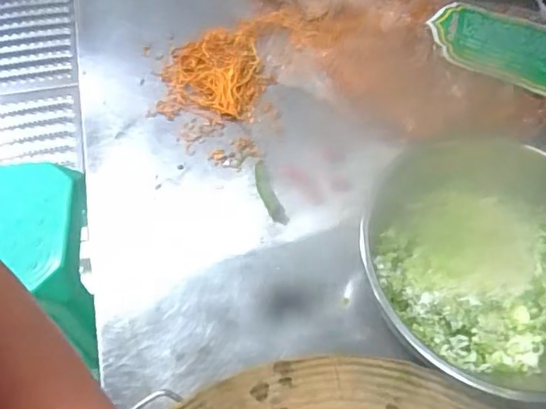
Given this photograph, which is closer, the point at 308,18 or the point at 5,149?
the point at 308,18

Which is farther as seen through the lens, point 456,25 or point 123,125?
point 123,125

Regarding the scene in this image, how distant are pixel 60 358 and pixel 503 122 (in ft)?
1.688

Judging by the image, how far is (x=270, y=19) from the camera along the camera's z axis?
2.403ft

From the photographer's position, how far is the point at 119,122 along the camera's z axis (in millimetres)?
668

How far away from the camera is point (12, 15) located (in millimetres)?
2037

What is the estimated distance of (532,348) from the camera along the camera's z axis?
50.6cm

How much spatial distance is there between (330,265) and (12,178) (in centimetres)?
73.3

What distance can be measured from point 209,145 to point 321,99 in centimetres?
15.5

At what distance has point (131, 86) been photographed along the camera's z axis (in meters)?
0.685

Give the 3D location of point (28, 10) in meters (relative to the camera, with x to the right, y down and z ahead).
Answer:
(-0.937, -0.745, 2.042)

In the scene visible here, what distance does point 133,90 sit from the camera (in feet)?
2.238

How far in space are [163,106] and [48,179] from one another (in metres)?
0.479

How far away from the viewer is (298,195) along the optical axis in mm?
609

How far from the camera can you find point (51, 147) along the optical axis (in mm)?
1649

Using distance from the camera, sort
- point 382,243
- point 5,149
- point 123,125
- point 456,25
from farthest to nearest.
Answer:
point 5,149 → point 123,125 → point 456,25 → point 382,243

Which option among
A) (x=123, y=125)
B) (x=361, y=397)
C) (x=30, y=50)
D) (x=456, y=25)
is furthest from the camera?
(x=30, y=50)

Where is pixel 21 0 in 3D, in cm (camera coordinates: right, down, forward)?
(-99.6, -81.1, 211.6)

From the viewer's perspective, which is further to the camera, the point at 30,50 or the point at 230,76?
the point at 30,50

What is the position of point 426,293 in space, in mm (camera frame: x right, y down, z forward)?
(143, 82, 503)

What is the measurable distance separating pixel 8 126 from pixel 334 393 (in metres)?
1.587

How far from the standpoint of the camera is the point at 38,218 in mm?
975

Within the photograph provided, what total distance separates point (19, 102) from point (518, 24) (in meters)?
1.577
